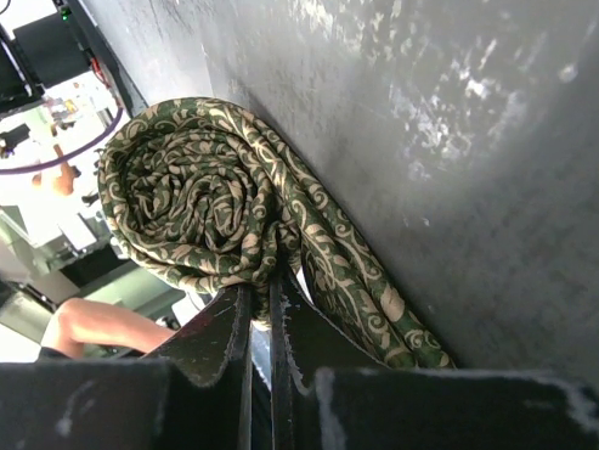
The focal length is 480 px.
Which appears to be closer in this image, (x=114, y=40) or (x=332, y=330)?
(x=332, y=330)

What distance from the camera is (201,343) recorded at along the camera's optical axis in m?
0.084

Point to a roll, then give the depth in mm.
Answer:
(198, 195), 125 mm

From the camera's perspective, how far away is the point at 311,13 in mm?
74

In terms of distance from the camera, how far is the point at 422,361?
0.094m

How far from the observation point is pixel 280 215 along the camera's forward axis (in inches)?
4.79

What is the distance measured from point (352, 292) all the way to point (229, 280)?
32 mm

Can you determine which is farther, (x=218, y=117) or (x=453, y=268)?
(x=218, y=117)

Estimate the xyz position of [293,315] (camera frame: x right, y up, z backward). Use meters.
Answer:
(-0.001, -0.019, -0.099)

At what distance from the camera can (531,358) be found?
0.071 metres

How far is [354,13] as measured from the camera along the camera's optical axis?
0.211 feet

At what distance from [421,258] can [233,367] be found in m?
0.037

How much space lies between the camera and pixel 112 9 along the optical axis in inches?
10.77

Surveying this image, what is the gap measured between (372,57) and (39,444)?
59 millimetres

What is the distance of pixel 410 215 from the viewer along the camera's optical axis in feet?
0.265

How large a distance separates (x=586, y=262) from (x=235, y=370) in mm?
47

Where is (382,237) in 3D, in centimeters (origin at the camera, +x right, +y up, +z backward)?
(1.6, -0.2, -9.6)

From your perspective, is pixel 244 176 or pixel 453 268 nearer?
pixel 453 268
